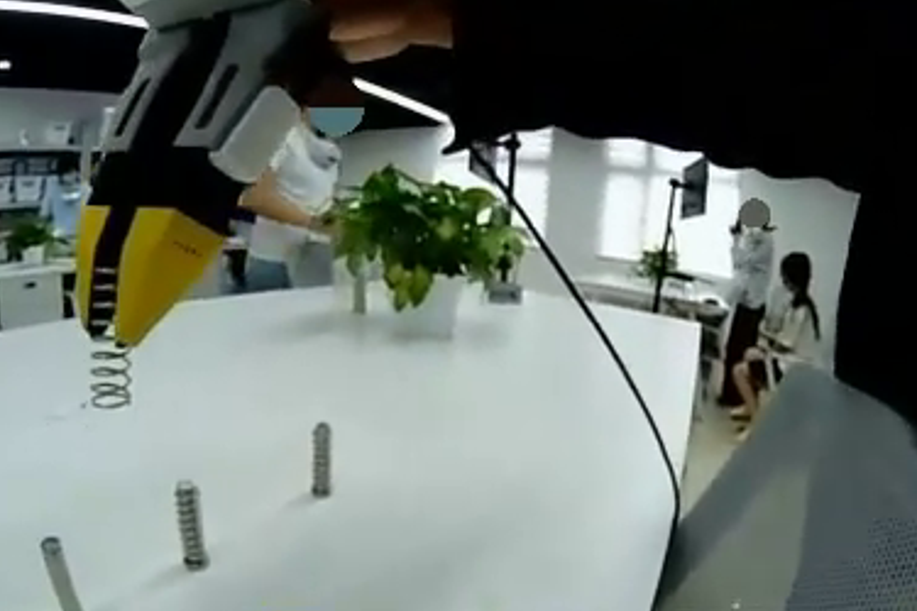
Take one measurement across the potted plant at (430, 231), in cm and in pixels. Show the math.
Physical size ≈ 23.4 cm
Opposite edges: (384, 278), (474, 188)
Size in the image = sqrt((474 - 384)^2 + (278 - 188)^2) = 127 px
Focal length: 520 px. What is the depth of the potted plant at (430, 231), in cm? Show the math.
Distance from the camera = focal length * physical size / size in the image = 520 * 23.4 / 127 = 95.8 cm
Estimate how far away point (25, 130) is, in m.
3.548
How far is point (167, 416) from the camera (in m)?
0.510
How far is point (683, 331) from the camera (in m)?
1.488
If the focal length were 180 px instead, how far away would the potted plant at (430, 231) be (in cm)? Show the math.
Distance from the camera = focal length * physical size / size in the image = 180 * 23.4 / 127 = 33.2 cm
